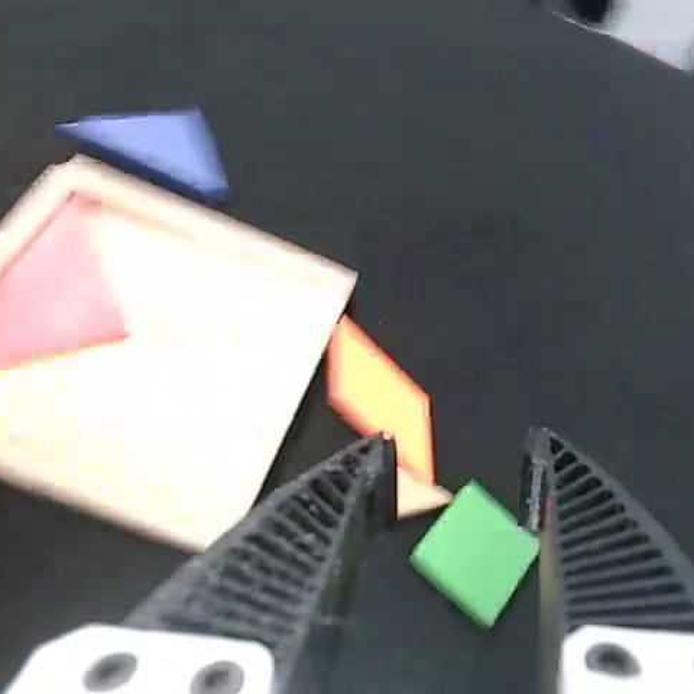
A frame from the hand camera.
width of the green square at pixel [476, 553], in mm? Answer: 37 mm.
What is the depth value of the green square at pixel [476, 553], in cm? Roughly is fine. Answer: 23 cm.
